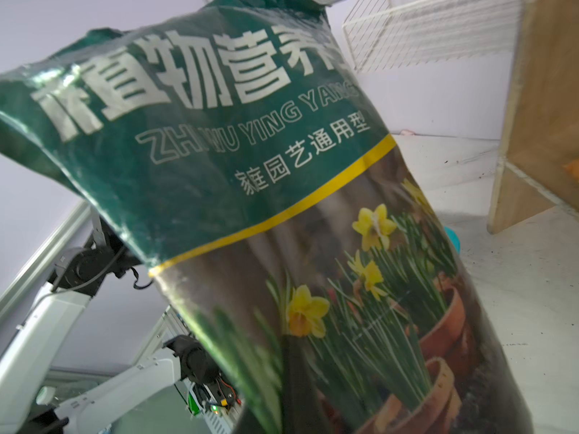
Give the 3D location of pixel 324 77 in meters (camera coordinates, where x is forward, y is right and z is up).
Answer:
(0.132, 0.019, 0.071)

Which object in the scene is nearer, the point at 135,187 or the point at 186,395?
the point at 135,187

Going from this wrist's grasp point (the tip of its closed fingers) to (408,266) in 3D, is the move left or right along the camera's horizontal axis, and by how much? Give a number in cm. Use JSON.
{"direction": "right", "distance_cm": 6.1}

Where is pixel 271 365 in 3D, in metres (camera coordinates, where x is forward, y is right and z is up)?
(0.070, -0.005, -0.039)

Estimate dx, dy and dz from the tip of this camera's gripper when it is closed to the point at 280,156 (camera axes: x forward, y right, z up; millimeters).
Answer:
(17, -1, 75)

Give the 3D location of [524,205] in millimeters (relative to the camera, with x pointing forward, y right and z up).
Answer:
(436, 403, 19)

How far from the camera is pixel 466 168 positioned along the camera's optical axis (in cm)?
57.7

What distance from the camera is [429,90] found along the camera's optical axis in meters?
0.561

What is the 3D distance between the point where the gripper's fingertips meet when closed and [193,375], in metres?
0.554

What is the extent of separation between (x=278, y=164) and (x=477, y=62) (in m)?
0.563

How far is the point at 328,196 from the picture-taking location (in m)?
0.116

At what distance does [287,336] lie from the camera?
0.082 m

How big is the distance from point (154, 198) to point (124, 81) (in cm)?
3.9

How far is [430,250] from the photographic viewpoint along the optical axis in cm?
13.1

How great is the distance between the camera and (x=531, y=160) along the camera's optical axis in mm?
320

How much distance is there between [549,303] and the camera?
412mm

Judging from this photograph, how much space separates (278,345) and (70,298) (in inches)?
18.02

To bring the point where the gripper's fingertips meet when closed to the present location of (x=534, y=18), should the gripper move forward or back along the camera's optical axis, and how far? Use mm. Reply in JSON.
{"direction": "forward", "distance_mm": 119}

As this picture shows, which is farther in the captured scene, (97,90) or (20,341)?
(20,341)

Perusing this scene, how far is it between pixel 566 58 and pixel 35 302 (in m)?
0.723

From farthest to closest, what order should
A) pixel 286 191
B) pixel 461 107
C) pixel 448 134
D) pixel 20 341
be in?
pixel 448 134 > pixel 461 107 > pixel 20 341 > pixel 286 191

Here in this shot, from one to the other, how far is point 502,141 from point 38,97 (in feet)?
1.438

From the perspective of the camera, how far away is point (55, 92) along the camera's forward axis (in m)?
0.068

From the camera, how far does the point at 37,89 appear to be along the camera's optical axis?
6.7 centimetres

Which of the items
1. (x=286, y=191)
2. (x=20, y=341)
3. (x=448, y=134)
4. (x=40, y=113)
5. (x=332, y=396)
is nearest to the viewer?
(x=40, y=113)

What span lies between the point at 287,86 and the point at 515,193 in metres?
0.458

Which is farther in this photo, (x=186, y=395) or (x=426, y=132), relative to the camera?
(x=426, y=132)
